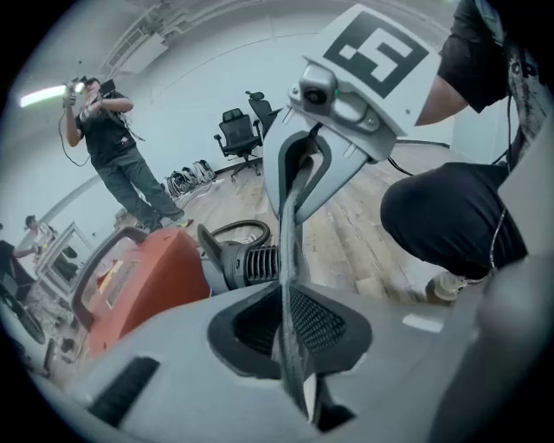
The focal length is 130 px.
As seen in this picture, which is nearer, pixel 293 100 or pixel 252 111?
pixel 293 100

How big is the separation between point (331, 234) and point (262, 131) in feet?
5.741

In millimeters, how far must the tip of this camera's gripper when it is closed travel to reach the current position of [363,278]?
472

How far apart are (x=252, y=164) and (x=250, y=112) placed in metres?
0.986

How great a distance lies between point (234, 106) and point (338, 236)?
2.496m

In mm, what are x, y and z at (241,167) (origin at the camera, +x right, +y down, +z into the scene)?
(-588, -759, 1777)

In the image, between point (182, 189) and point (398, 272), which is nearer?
point (398, 272)

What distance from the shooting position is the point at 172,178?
182.1 cm

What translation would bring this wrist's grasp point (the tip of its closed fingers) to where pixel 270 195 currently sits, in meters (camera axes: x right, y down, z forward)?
(-0.021, -0.081, 0.037)

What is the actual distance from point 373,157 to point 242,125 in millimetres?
2356

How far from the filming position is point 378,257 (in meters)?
0.468

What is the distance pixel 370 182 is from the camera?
36.82 inches

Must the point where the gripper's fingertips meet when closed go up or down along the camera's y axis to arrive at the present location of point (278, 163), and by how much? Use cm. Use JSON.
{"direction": "up", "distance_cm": 11.3}

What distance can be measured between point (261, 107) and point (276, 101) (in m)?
0.413

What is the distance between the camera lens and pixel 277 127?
11.7 centimetres

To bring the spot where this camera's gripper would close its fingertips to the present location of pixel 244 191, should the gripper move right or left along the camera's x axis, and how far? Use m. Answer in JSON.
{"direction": "left", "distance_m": 0.406}

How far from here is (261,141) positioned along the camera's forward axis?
166.3 cm

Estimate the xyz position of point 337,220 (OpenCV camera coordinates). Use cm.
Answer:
(31.0, 0.5, 70.3)

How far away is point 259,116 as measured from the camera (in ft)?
4.825

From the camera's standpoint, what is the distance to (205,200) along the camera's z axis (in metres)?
1.428

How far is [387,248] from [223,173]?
8.647ft

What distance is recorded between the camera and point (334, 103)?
7.7 cm

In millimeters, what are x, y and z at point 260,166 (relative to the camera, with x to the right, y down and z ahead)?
(-340, -846, 1979)

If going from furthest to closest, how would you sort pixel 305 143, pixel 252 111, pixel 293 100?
pixel 252 111 > pixel 305 143 > pixel 293 100

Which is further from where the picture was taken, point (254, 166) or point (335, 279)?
point (254, 166)

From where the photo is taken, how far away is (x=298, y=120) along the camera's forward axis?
4.20 inches

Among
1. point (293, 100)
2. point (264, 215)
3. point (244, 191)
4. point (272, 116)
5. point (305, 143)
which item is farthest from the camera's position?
point (272, 116)
